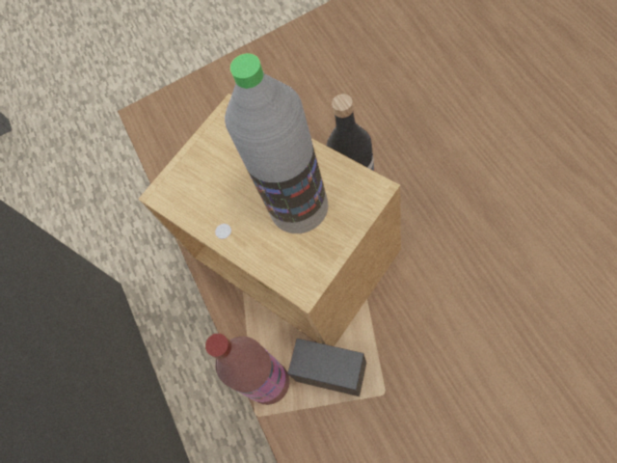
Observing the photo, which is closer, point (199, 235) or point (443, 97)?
point (199, 235)

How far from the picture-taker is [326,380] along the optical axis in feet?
2.900

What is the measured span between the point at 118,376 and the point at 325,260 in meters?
0.927

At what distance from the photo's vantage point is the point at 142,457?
1351 millimetres

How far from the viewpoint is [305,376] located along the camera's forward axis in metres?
0.892

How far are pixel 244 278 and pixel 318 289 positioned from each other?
0.315 metres

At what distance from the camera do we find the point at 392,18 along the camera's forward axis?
1.270 meters

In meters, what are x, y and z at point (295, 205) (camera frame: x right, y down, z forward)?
(-0.017, -0.033, 0.729)

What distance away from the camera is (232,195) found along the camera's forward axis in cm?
85.2

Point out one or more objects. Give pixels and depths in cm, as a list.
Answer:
- box (328, 367): 89.2 cm
- bottle (276, 147): 60.2 cm

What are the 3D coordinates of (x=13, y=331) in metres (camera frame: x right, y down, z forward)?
(-0.575, 0.194, 1.089)

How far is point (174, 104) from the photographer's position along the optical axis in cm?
126.7

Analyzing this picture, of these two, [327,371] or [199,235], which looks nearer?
[199,235]

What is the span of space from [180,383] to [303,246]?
112.7cm

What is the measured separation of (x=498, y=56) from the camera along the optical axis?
3.884 feet

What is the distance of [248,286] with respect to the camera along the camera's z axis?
1046 millimetres

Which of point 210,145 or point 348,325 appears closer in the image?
point 210,145

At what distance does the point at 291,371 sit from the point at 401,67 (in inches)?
27.51
